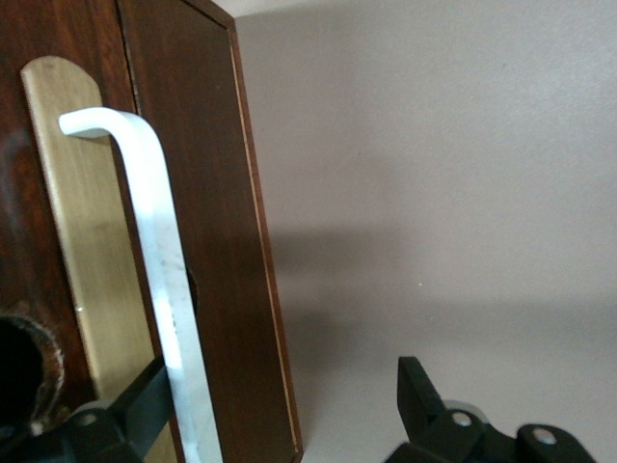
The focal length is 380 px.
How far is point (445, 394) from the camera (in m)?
0.261
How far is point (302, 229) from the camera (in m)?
0.276
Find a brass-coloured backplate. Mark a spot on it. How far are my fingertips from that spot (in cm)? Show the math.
Where the fingertips would meet: at (288, 377), depth ≈ 16.4 cm
Brass-coloured backplate: at (87, 261), depth ≈ 13.7 cm
Ahead = object depth - fingertip depth = 13.7 - 16.4 = -2.7 cm
Right of the fingertips ≈ -7.2 cm
Down from the fingertips ≈ -5.3 cm
Total distance = √(ahead² + right² + down²) = √((-2.7)² + (-7.2)² + (-5.3)²) = 9.3 cm
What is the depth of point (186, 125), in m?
0.207
